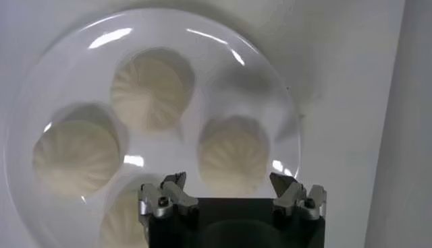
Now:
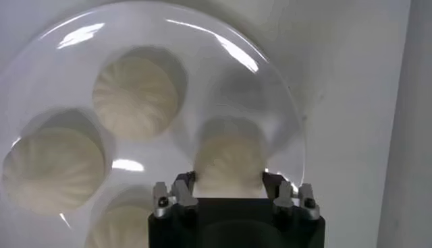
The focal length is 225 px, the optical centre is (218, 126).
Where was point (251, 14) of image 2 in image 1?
[254, 19]
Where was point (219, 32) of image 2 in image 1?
[223, 36]
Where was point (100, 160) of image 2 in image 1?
[115, 150]
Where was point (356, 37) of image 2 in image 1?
[352, 42]
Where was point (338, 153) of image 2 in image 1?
[332, 149]
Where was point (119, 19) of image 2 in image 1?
[135, 24]
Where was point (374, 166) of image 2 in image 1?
[366, 161]
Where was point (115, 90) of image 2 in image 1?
[131, 88]
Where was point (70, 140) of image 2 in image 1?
[90, 131]
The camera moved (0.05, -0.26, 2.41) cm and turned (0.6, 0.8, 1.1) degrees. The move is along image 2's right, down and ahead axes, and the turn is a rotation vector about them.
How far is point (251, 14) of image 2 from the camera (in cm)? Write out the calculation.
Match in image 1: (254, 19)
Lens distortion: small
Corrected for the turn = (254, 19) rotated by (-0.6, -0.8, -1.1) degrees = (249, 21)
Shift in y = 21 - 14 = 7 px, too small to triangulate
Depth by eye ~ 24.7 cm
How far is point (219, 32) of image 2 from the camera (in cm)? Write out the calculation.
Match in image 1: (223, 36)
Lens distortion: small
Corrected for the turn = (223, 36) rotated by (-0.6, -0.8, -1.1) degrees = (218, 39)
Shift in y = 39 - 32 = 7 px, too small to triangulate
Depth by eye ~ 22.2 cm
